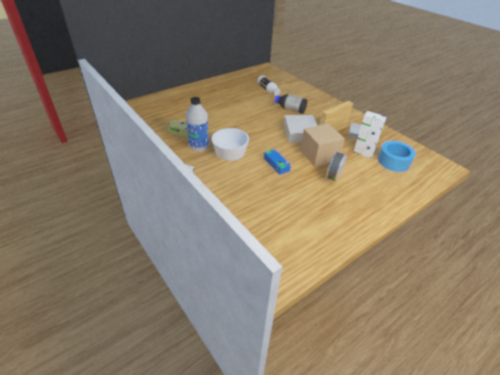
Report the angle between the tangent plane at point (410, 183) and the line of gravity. Approx. 90 deg
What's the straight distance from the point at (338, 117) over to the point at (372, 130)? Approx. 162 mm
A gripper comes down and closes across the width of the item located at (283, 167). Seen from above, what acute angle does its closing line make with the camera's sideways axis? Approx. 32 deg
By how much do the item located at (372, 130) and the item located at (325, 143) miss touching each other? Approx. 74 mm
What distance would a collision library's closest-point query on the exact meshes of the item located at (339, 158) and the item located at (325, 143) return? Approx. 27 mm
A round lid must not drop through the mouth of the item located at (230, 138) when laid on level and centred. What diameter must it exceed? Approx. 112 mm
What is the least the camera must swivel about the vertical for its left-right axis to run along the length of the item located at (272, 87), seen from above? Approx. 61 deg
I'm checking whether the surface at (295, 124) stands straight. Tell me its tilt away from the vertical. Approx. 90 deg
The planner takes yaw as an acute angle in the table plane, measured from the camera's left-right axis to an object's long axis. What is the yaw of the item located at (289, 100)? Approx. 27 deg
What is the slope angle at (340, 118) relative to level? Approx. 90 deg
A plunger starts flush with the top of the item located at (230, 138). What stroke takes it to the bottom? Approx. 47 mm
